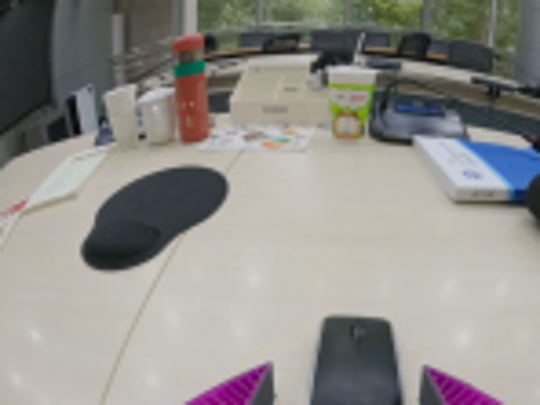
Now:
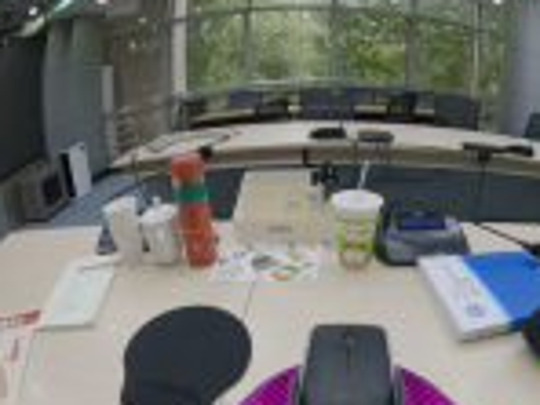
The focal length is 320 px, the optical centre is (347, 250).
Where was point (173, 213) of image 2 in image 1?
[170, 93]
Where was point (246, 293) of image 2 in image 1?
[232, 156]
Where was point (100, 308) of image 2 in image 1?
[86, 181]
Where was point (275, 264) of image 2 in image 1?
[266, 137]
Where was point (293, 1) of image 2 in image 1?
out of view
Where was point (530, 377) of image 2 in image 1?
[536, 247]
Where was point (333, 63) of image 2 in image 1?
[348, 12]
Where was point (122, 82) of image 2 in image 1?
[132, 27]
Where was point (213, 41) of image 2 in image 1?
out of view
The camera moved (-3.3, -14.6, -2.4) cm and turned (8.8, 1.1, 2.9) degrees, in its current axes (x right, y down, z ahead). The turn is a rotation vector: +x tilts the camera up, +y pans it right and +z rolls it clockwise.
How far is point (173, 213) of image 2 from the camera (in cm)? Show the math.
Match in image 1: (170, 93)
Lens distortion: too large to triangulate
Estimated depth ~ 57.7 cm
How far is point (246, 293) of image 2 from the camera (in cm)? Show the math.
Match in image 1: (232, 156)
Lens distortion: too large to triangulate
Estimated depth ~ 54.3 cm
